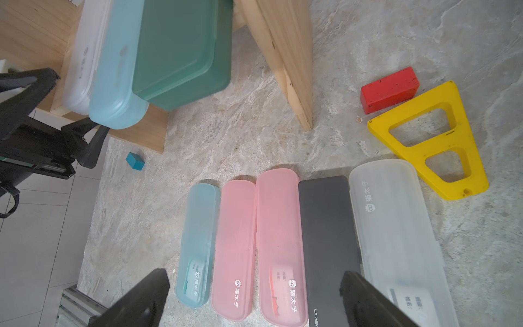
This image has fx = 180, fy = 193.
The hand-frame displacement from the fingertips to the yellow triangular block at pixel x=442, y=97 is 233 mm to the right, 65 mm up and 183 mm forward.
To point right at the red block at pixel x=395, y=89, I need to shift 185 mm to the right and 73 mm up.
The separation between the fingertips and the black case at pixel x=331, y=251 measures 191 mm.
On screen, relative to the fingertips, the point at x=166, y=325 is lower.
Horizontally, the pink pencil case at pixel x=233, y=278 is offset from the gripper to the left.
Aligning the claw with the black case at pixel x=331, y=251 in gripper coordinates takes 104 mm to the right and 111 mm down.
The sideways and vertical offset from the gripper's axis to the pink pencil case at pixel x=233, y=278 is 36 mm to the left and 205 mm down.
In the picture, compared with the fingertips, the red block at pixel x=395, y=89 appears higher.
